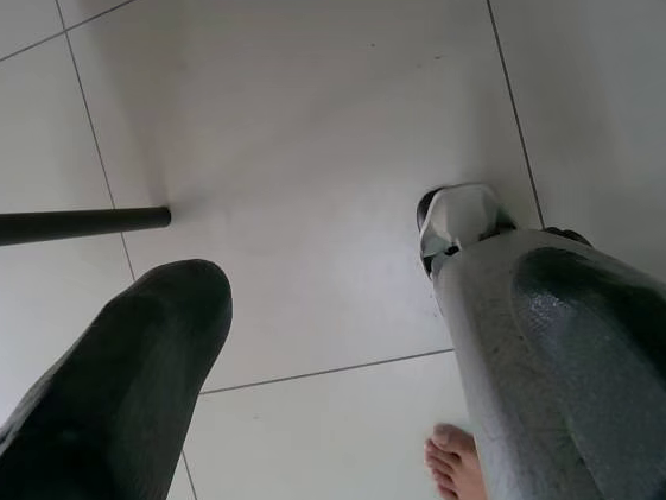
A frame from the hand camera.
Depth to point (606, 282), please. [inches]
3.0

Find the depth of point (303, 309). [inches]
25.5

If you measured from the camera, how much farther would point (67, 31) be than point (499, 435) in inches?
20.8

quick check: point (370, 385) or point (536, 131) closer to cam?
point (536, 131)

